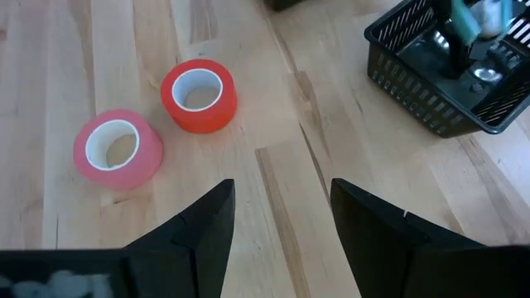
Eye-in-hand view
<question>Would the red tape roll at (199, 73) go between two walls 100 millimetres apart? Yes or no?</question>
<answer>Yes.</answer>
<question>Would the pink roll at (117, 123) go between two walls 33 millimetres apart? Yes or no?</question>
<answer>No.</answer>
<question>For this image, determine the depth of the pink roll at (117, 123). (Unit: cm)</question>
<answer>It's about 21.8 centimetres away.</answer>
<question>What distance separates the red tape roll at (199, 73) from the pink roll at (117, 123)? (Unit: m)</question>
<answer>The distance is about 0.080 metres.</answer>
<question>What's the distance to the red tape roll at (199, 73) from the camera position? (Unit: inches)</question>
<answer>Around 9.2 inches.</answer>
